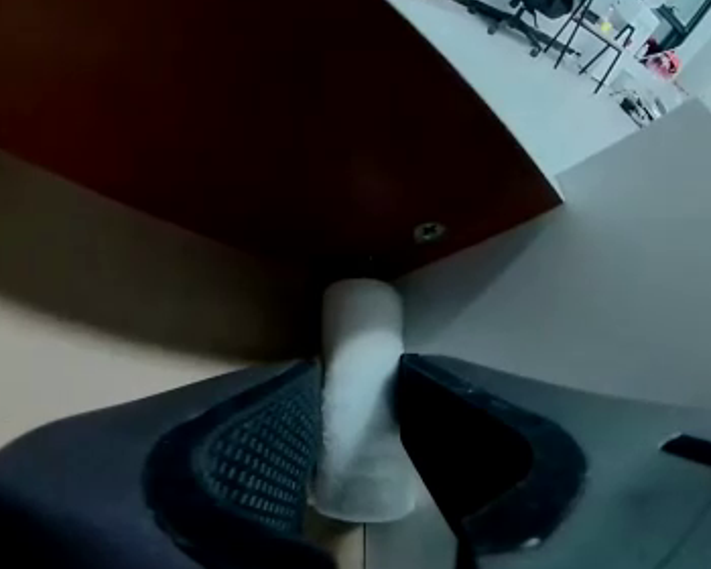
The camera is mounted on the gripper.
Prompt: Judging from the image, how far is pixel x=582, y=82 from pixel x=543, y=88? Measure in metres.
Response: approx. 0.95 metres

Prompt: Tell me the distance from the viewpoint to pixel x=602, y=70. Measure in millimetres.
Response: approx. 1968 millimetres

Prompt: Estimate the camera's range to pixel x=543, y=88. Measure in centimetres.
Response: approx. 150 centimetres

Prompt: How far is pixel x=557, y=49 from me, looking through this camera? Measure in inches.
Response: approx. 79 inches

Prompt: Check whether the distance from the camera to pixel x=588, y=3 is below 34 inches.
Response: no

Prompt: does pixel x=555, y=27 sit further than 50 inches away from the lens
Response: yes

